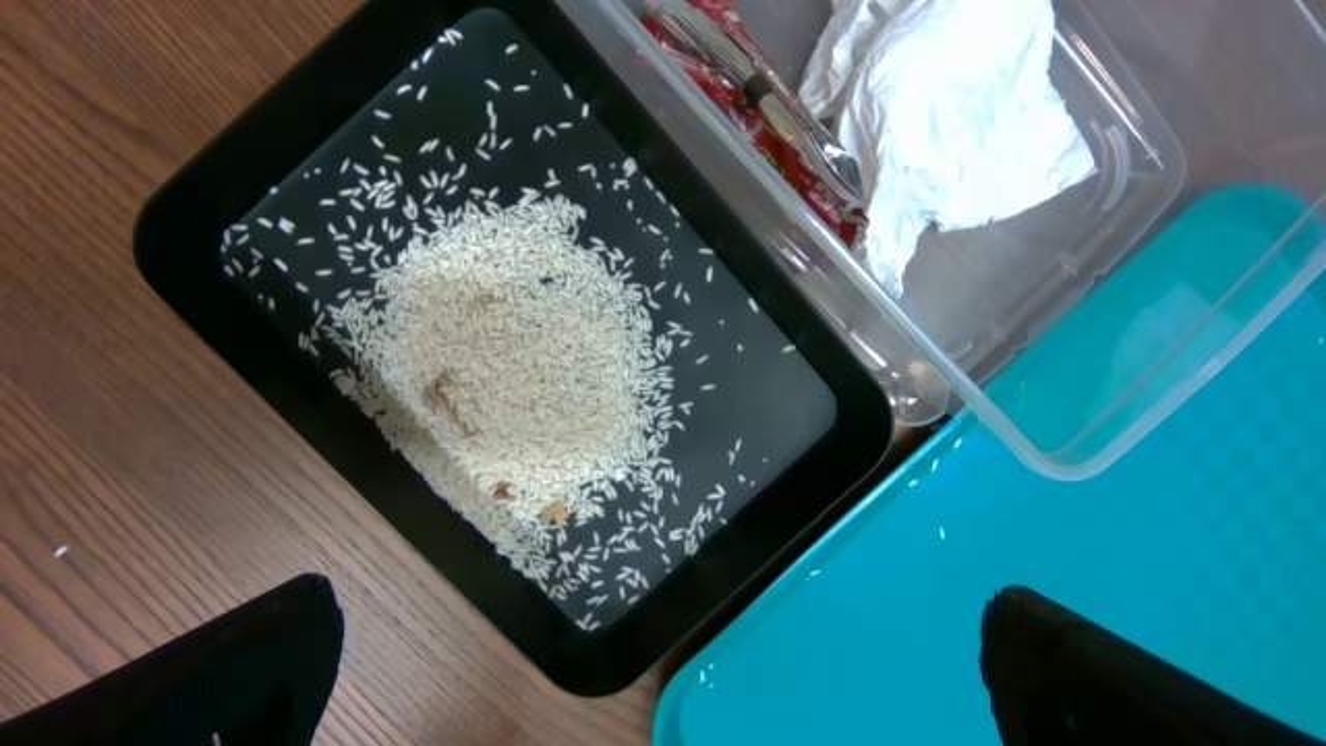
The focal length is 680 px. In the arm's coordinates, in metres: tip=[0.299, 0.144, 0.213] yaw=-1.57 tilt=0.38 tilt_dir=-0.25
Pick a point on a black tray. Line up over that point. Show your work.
Black tray: pixel (260, 152)
Going straight down, the gripper lands at: (615, 407)
Gap right in the image ≈ -0.145 m
Gap up in the image ≈ 0.107 m
Image right, in the arm's axes = (cos(yaw), sin(yaw)) = (cos(-1.57), sin(-1.57)) = (0.001, -1.000)
Image up, in the arm's axes = (-sin(yaw), cos(yaw)) = (1.000, 0.001)
Move = gap right * image right + gap up * image up = -0.145 * (0.001, -1.000) + 0.107 * (1.000, 0.001) = (0.107, 0.145) m
New position = tip + move = (0.299, 0.144) + (0.107, 0.145) = (0.406, 0.289) m
Length of the move = sqrt(0.107^2 + 0.145^2) = 0.180 m
Lined up already (within 0.02 m)? 0.180 >= 0.02, so no
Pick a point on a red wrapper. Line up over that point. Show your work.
Red wrapper: pixel (844, 220)
Going straight down, the gripper lands at: (615, 407)
Gap right in the image ≈ 0.092 m
Gap up in the image ≈ 0.083 m
Image right, in the arm's axes = (cos(yaw), sin(yaw)) = (cos(-1.57), sin(-1.57)) = (0.001, -1.000)
Image up, in the arm's axes = (-sin(yaw), cos(yaw)) = (1.000, 0.001)
Move = gap right * image right + gap up * image up = 0.092 * (0.001, -1.000) + 0.083 * (1.000, 0.001) = (0.083, -0.092) m
New position = tip + move = (0.299, 0.144) + (0.083, -0.092) = (0.382, 0.052) m
Length of the move = sqrt(0.083^2 + (-0.092)^2) = 0.124 m
Lined up already (within 0.02 m)? 0.124 >= 0.02, so no
